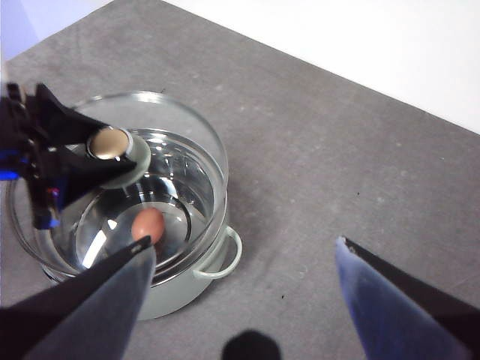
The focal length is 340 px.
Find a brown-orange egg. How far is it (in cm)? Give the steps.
Position in the image: (148, 223)
Edges: (132, 221), (164, 227)
Size in the image = sqrt((164 - 132)^2 + (227 - 221)^2) = 33 px
Actual size: about 4.3 cm
Distance from the camera = focal length * actual size / size in the image = 340 * 4.3 / 33 = 44.3 cm
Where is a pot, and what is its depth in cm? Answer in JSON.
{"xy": [181, 296], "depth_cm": 43.0}
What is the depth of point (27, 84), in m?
0.71
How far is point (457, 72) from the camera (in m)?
0.65
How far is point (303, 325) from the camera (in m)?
0.48
